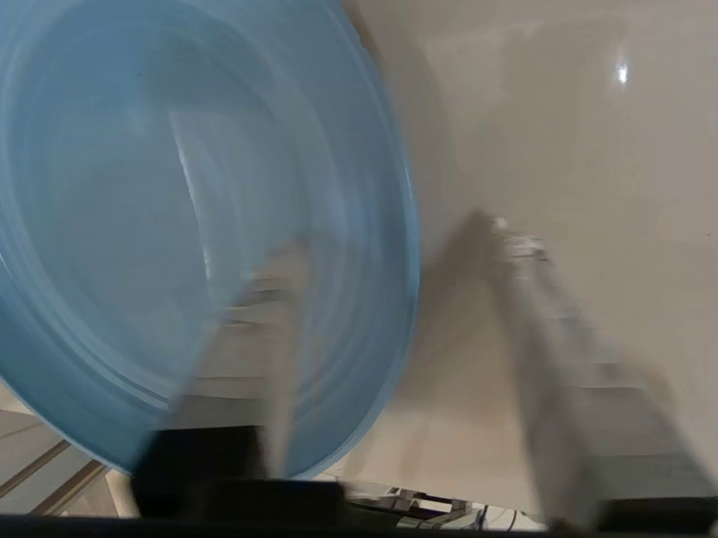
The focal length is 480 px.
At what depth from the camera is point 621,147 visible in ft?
0.373

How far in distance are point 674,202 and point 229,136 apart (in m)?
0.129

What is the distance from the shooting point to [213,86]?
0.500ft

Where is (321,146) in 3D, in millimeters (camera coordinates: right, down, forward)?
(-11, -34, 136)

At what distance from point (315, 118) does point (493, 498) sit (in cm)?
13.6

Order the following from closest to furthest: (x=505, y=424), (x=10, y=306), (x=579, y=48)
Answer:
(x=579, y=48)
(x=505, y=424)
(x=10, y=306)

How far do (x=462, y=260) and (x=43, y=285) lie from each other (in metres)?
0.164

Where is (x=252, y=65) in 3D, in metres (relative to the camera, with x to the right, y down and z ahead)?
(-0.031, -0.059, 0.140)

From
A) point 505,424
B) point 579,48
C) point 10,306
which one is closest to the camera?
point 579,48

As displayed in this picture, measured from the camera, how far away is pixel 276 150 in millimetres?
150

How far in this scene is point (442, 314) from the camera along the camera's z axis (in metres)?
0.145

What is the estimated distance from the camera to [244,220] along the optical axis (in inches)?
6.53

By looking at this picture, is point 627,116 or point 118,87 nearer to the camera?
point 627,116

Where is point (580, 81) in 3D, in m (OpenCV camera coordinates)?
(0.052, -0.044, 0.112)

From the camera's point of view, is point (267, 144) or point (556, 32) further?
point (267, 144)

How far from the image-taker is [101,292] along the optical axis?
193mm

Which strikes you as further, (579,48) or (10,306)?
(10,306)

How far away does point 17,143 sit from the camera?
0.174 m

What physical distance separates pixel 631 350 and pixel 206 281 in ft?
0.464

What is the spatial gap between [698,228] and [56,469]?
1.551 m

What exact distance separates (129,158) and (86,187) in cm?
2.3

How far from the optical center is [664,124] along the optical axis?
0.109 meters

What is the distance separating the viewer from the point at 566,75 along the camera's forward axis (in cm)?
11.3
